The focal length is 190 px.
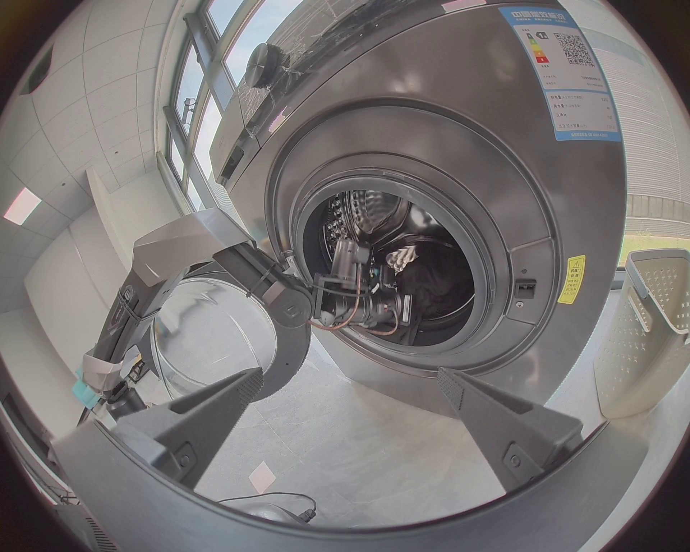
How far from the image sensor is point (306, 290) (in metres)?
0.237

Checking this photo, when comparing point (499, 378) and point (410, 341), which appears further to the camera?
point (410, 341)

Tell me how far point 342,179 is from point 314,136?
0.059m

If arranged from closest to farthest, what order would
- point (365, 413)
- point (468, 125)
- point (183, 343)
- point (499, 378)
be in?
1. point (468, 125)
2. point (499, 378)
3. point (183, 343)
4. point (365, 413)

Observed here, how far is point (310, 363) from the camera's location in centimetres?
81.1

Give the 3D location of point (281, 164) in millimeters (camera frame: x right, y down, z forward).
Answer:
(-87, -151, 224)

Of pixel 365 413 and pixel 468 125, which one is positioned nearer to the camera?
pixel 468 125

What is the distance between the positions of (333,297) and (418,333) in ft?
0.637

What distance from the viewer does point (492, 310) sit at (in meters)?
0.179

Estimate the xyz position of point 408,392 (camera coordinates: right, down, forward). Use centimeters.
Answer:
(16.6, 30.9, 43.1)

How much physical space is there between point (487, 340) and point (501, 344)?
0.068 ft

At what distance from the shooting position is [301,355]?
0.428 m

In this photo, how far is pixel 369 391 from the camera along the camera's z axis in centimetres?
57.8

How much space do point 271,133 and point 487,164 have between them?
9.43 inches

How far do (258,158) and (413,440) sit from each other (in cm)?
71.3

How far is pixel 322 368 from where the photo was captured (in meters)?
0.752

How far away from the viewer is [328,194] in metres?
0.217

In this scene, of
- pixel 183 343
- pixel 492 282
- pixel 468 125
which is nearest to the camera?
pixel 468 125

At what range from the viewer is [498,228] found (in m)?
0.134

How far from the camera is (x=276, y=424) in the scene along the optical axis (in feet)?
1.883

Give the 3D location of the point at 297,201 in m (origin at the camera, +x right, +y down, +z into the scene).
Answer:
(-0.070, -0.110, 0.258)

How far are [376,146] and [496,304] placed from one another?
0.686ft

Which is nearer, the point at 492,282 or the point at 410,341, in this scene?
the point at 492,282
